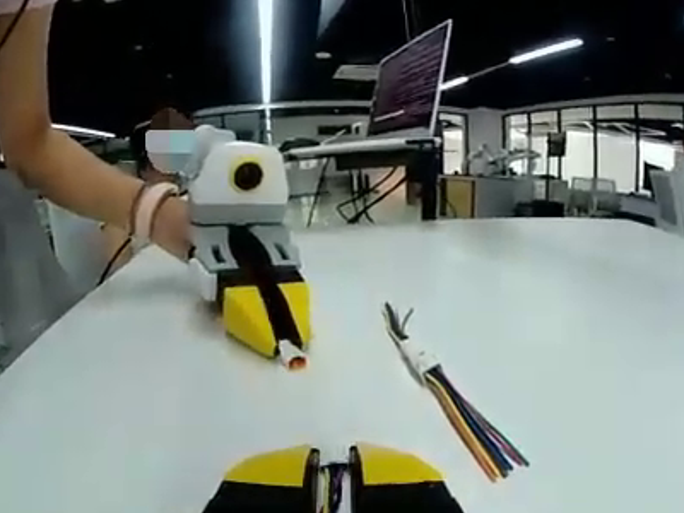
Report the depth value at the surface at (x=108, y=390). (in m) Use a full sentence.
Seen from the camera, the surface at (x=108, y=390) lies at a depth of 0.16 metres.

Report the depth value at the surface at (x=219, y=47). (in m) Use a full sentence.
Seen from the camera, the surface at (x=219, y=47) lies at a depth of 3.62 metres.

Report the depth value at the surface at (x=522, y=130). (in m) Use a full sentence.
Seen from the camera, the surface at (x=522, y=130) lies at a depth of 5.67 metres.

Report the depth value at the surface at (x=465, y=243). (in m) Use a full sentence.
Seen from the camera, the surface at (x=465, y=243) lies at a depth of 0.48 metres.

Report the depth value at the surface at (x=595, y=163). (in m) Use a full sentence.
Seen from the camera, the surface at (x=595, y=163) lies at a depth of 4.71 metres.

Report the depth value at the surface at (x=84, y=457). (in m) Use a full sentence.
Seen from the camera, the surface at (x=84, y=457) lies at a depth of 0.11 metres.

